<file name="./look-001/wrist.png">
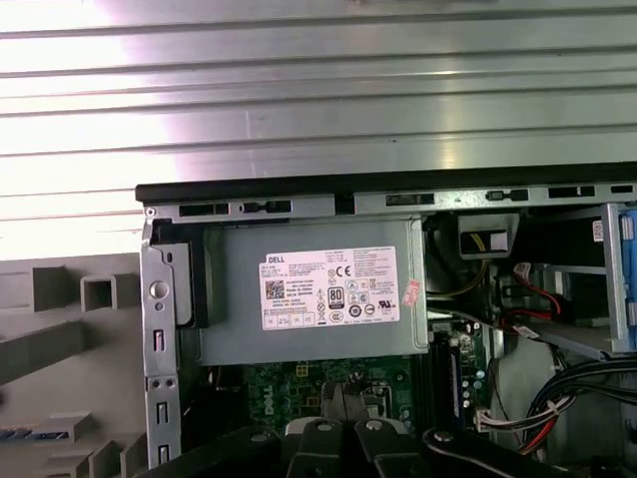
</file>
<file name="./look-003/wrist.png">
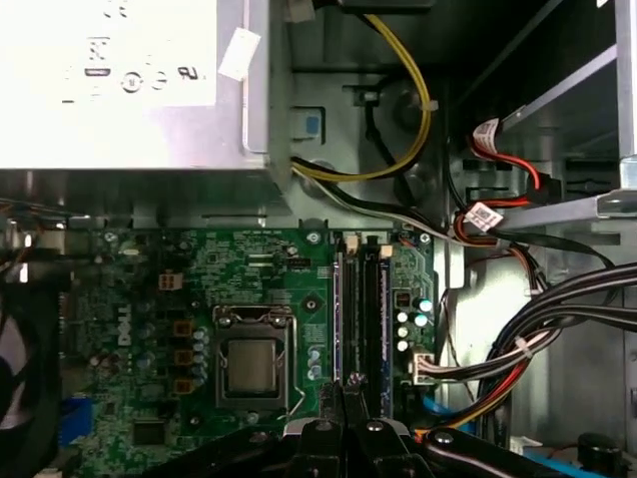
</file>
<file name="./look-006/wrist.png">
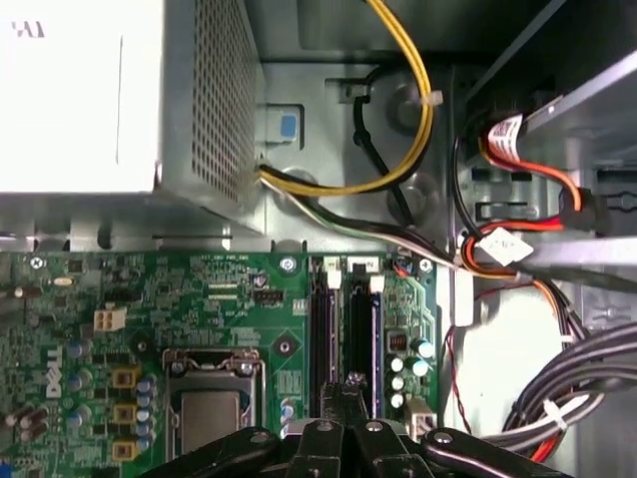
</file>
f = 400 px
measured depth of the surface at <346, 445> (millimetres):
109
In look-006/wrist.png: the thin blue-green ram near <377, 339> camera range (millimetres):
187
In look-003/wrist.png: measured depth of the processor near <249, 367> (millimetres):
250
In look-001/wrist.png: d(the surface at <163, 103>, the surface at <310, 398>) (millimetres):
311
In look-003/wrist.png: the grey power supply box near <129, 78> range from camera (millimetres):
119
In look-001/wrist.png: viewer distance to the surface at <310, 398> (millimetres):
355
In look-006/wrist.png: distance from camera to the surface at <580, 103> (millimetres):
126
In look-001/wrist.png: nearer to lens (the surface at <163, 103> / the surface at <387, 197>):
surface at <387, 197>
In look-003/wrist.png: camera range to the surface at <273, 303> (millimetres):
258
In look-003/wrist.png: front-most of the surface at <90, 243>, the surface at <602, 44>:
surface at <602, 44>
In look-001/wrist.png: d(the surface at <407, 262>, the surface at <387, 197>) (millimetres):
38
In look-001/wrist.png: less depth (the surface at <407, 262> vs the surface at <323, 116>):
surface at <407, 262>
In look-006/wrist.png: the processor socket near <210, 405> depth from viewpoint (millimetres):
200
